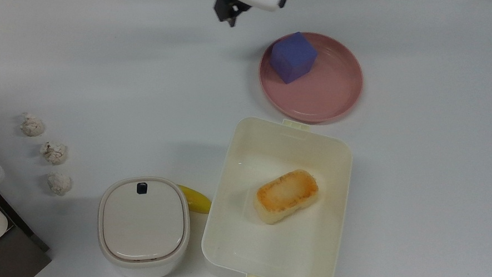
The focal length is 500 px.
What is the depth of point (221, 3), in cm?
76.4
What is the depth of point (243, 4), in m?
0.784
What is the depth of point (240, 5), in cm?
77.9
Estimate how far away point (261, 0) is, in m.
0.643
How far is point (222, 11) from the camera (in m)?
0.766
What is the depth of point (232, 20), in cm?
82.1
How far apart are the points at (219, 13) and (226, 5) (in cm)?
4.0
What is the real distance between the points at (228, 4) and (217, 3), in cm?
3.0
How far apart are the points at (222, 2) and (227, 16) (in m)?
0.046
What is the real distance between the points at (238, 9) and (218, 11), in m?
0.032
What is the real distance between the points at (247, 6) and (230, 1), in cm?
4.0
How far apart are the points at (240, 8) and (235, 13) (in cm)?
1.5
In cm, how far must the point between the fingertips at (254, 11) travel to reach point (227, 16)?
6.7
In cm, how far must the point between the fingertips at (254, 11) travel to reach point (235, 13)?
7.2
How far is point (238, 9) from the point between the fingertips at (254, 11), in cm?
7.6
